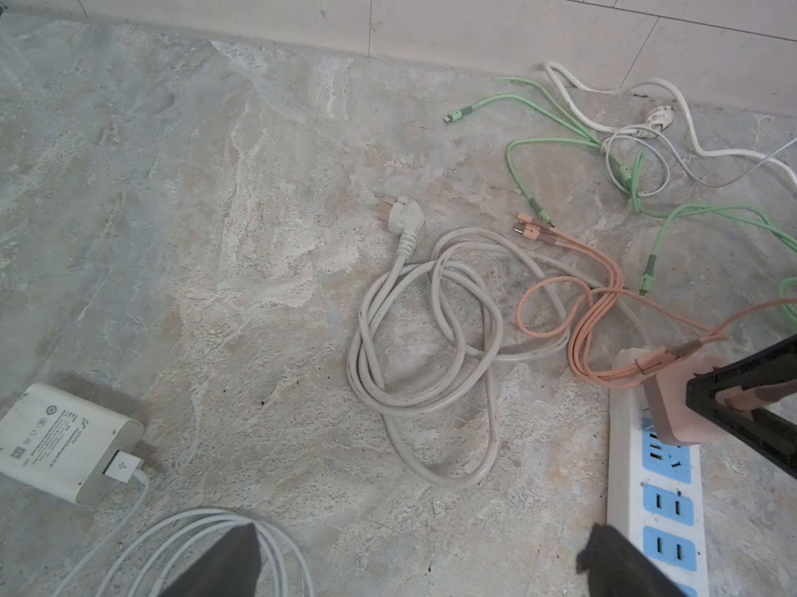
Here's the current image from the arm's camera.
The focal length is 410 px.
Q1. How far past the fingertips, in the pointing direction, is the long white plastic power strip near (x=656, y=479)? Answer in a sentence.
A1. The forward offset of the long white plastic power strip near (x=656, y=479) from the gripper's fingertips along the gripper's pointing direction is 12.5 cm.

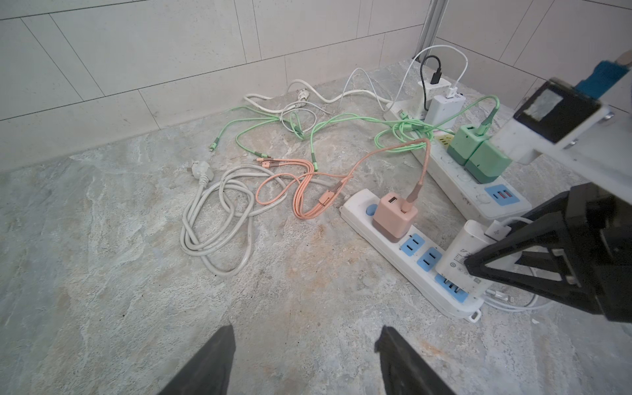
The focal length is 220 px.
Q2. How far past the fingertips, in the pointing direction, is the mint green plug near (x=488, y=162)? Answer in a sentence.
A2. The forward offset of the mint green plug near (x=488, y=162) from the gripper's fingertips along the gripper's pointing direction is 25.0 cm.

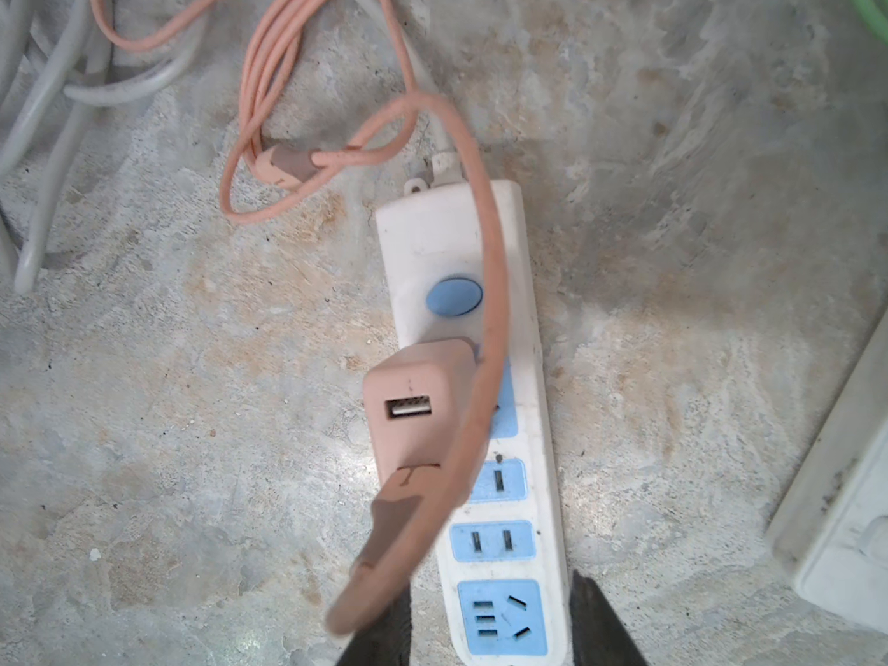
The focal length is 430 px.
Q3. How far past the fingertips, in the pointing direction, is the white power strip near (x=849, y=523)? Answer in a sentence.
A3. The forward offset of the white power strip near (x=849, y=523) from the gripper's fingertips along the gripper's pointing direction is 4.6 cm.

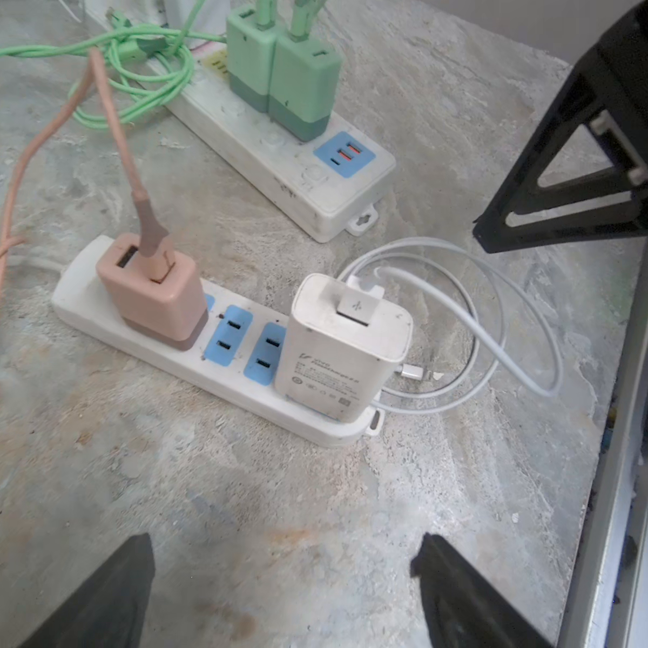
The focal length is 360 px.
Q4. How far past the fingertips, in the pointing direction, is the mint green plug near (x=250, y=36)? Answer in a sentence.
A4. The forward offset of the mint green plug near (x=250, y=36) from the gripper's fingertips along the gripper's pointing direction is 23.3 cm.

